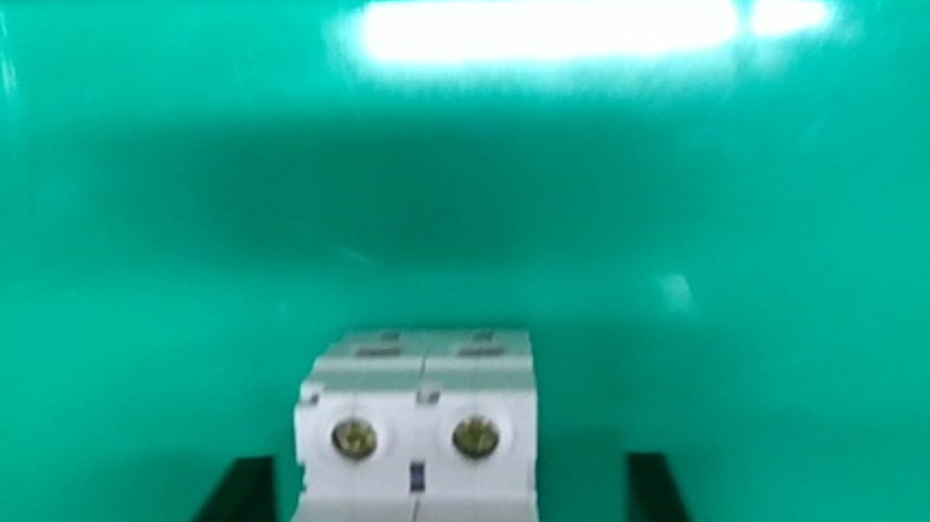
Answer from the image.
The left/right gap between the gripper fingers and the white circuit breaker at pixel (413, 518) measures 0.003 meters to the left.
